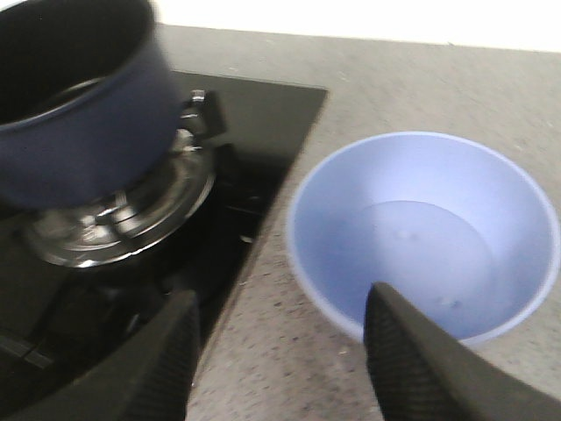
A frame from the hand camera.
In this image, the depth of pixel x=216, y=288 is roughly 319 millimetres.
In this image, the depth of pixel x=238, y=387 is roughly 276 millimetres.
From pixel x=11, y=115 to pixel x=500, y=75 it is 451 millimetres.
